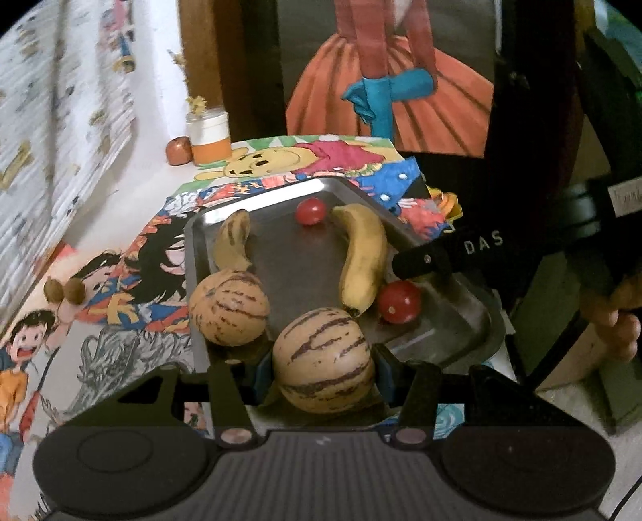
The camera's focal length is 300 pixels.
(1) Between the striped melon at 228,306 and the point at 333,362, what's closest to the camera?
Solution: That's the point at 333,362.
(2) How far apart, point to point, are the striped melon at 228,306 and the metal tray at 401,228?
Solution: roughly 172 millimeters
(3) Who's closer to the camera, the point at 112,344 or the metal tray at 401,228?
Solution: I'd say the point at 112,344.
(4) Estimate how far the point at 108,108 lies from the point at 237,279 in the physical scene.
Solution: Roughly 410 millimeters in a straight line.
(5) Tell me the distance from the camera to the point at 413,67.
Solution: Somewhere near 615 millimeters.
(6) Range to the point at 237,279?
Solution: The camera is 175 millimeters from the point at 237,279.
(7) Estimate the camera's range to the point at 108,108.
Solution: Roughly 315 millimeters.
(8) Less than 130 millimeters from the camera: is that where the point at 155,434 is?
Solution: Yes.
